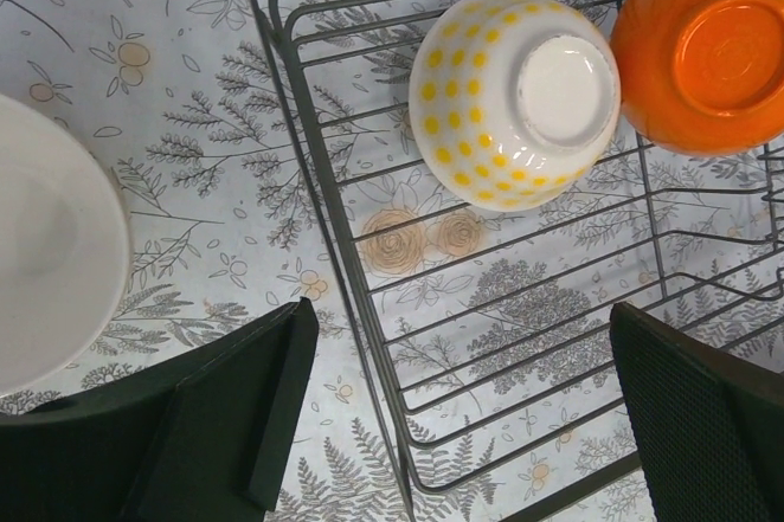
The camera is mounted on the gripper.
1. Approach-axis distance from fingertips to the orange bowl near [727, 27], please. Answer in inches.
It's 5.8 inches.
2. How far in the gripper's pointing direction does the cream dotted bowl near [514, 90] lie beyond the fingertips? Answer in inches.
4.7 inches from the fingertips.
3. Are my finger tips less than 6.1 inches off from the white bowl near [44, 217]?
no
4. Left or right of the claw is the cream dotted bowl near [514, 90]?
right
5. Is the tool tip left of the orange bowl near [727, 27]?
yes
